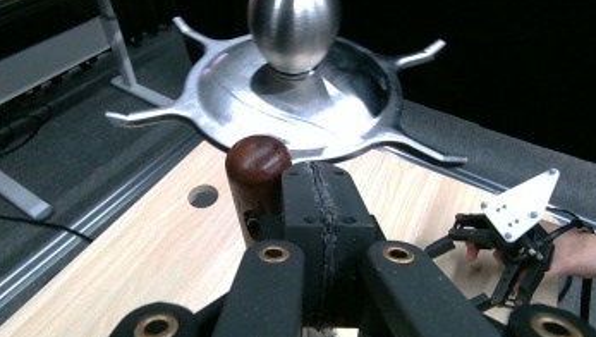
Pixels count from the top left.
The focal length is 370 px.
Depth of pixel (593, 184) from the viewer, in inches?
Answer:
approx. 61.4 inches
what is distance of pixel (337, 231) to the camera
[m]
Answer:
approx. 0.082 metres
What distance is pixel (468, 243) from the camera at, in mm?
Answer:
approx. 491 millimetres
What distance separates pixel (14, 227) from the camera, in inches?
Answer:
approx. 52.9 inches
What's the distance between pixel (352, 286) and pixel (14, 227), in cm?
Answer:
approx. 167.0 centimetres
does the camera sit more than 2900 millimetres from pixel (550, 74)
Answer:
no
